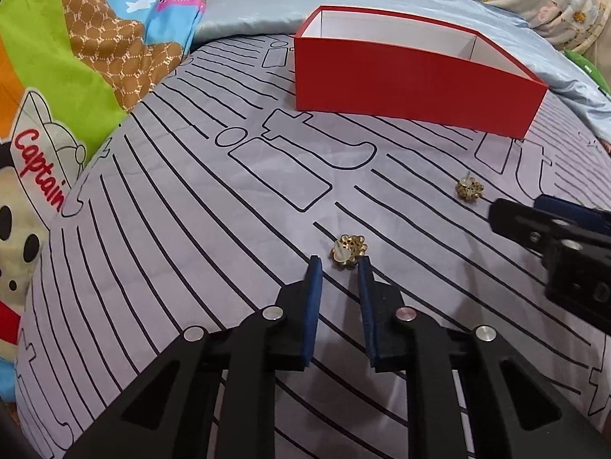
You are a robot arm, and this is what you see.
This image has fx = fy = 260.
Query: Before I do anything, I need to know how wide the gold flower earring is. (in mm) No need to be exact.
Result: 17
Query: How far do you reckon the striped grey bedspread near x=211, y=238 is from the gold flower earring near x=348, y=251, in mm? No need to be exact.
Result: 76
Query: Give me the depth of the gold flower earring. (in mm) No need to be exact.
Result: 130
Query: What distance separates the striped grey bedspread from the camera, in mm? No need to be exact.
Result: 133
